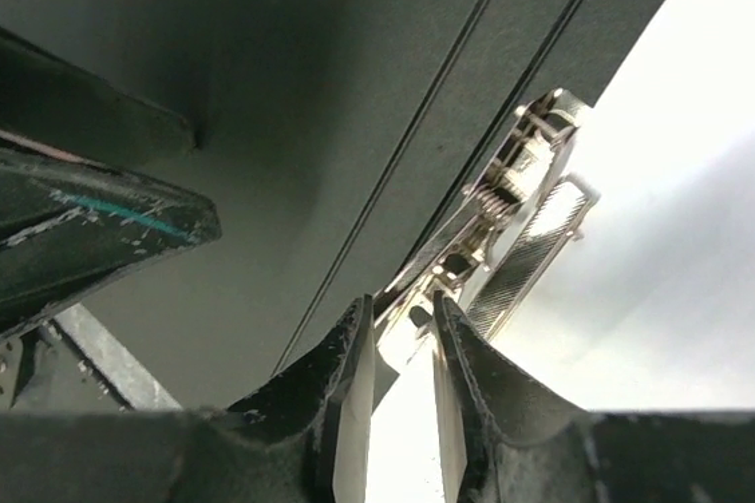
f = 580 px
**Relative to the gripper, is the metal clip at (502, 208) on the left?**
No

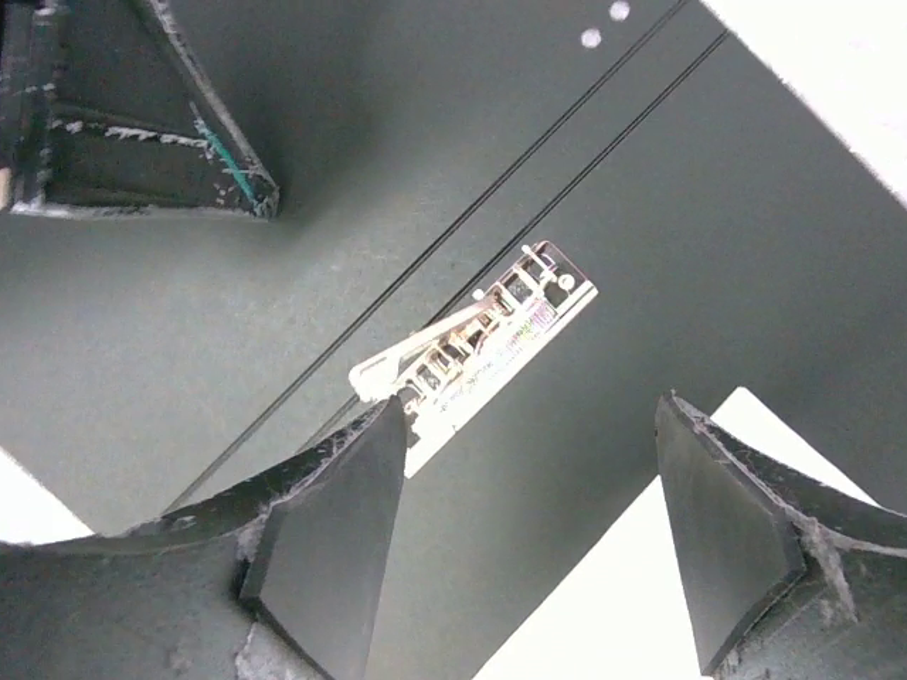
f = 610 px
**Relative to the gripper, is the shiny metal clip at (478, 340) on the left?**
Yes

